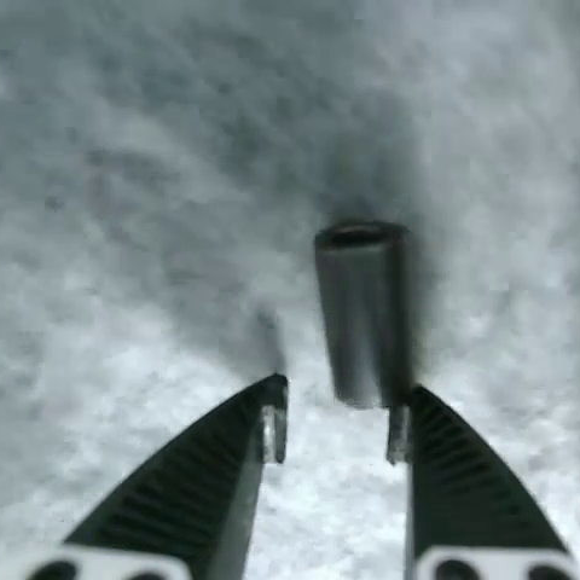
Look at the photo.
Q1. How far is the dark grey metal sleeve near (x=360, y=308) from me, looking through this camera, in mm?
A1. 101 millimeters

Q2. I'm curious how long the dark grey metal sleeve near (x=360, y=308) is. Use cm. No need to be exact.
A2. 4 centimeters

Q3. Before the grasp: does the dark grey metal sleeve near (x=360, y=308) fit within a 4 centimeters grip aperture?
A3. yes

